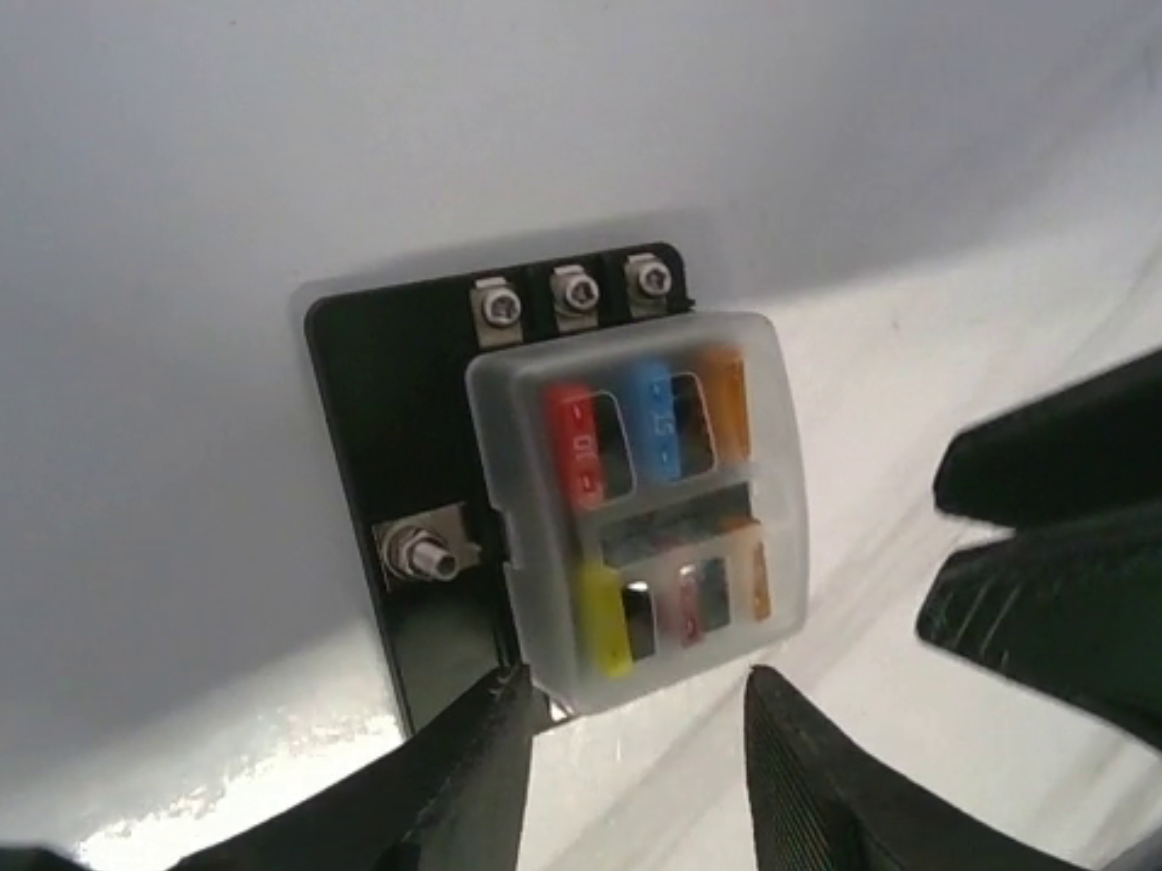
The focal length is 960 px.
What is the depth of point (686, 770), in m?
0.209
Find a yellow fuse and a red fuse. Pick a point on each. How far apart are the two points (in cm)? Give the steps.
Yellow fuse: at (601, 614), depth ≈ 15.6 cm
Red fuse: at (570, 402), depth ≈ 14.8 cm
Difference in the image plane ≈ 3.4 cm
Depth difference = 15.6 - 14.8 = 0.8 cm
Total distance = √(difference in the image plane² + depth difference²) = √(3.4² + 0.8²) = 3.5 cm
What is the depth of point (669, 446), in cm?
15.8
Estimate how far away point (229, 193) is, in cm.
13.9
